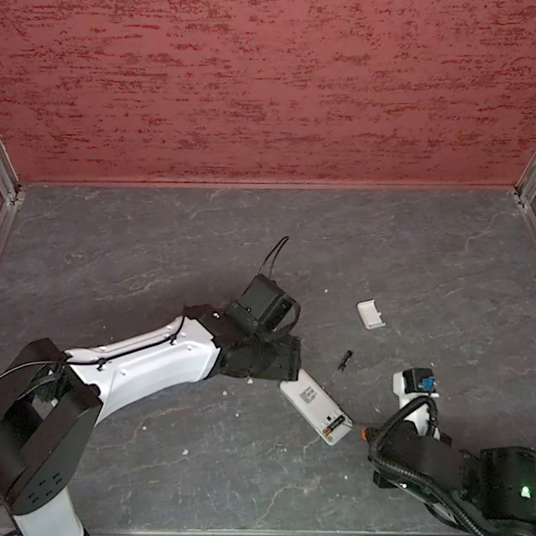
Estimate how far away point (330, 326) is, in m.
1.014
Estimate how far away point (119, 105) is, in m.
1.102
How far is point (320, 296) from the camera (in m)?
1.053
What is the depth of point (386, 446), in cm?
59.0
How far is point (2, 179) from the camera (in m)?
1.233
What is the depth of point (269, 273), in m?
1.091
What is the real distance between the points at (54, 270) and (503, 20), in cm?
96.6
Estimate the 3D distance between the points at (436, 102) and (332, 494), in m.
0.762
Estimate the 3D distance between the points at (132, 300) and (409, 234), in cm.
59.5
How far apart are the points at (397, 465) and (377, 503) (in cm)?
33.2
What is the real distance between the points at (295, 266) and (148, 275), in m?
0.297
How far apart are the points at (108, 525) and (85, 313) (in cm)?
37.9
